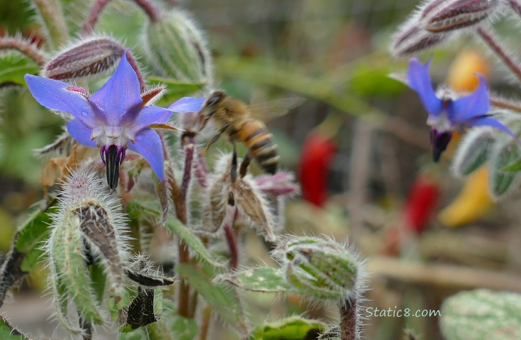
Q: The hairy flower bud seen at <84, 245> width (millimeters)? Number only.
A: 10
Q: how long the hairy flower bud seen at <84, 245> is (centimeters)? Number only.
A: 2
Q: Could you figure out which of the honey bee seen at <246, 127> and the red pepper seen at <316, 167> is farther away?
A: red pepper
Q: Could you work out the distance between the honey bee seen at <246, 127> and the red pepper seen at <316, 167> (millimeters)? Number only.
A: 109
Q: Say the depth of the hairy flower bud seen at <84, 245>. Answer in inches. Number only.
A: 4
